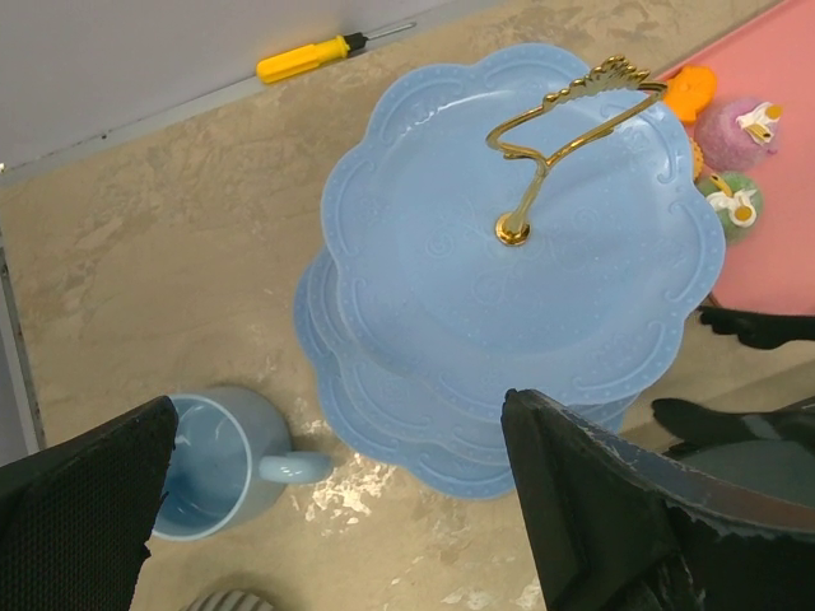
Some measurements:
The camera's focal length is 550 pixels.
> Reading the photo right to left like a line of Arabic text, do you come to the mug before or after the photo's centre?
After
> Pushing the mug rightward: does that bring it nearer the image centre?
Yes
